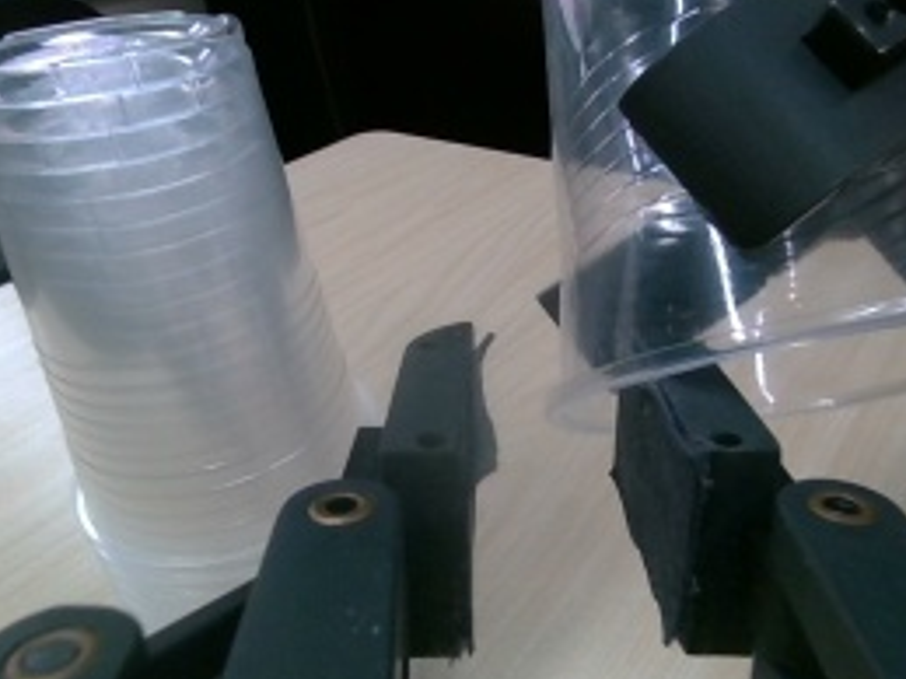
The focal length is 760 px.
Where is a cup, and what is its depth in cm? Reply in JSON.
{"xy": [106, 106], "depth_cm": 12.3}
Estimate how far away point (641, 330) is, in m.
0.10
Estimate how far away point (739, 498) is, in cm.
7.5
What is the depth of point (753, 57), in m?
0.08
